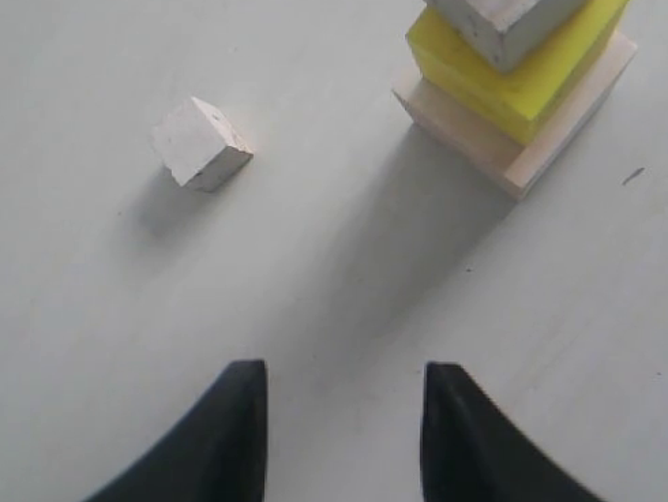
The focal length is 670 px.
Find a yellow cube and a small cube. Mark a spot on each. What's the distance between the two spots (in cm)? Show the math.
Yellow cube: at (517, 100), depth ≈ 25.3 cm
Small cube: at (196, 141), depth ≈ 39.4 cm
Difference across the image ≈ 15.1 cm
Depth difference = 39.4 − 25.3 = 14.1 cm
Total distance = √(difference across the image² + depth difference²) = √(15.1² + 14.1²) = 20.7 cm
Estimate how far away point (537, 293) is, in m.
0.382
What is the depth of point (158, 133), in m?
0.402
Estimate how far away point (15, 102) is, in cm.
47.3
